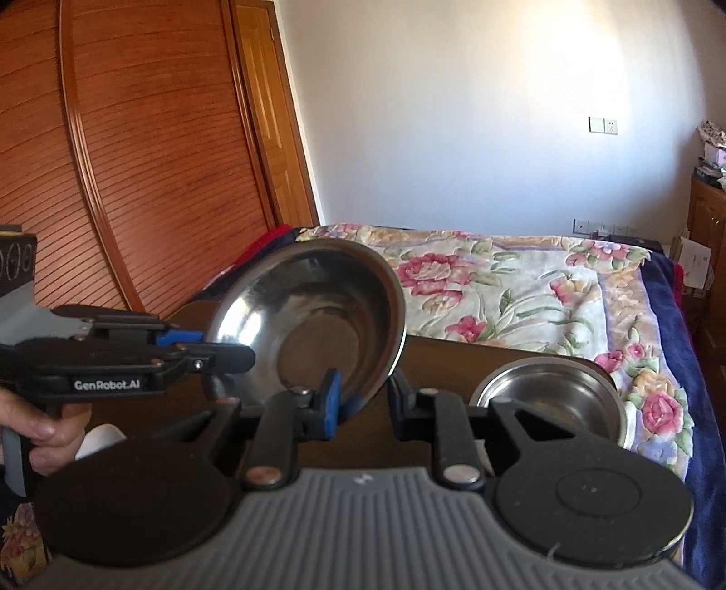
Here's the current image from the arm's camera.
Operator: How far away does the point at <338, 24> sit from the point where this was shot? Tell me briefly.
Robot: Depth: 1.63 m.
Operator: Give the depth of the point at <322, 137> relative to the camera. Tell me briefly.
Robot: 2.16 m.
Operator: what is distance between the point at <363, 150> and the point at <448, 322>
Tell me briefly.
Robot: ~1.62 m
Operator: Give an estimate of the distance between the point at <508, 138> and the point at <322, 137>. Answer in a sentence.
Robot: It's about 1.26 m.
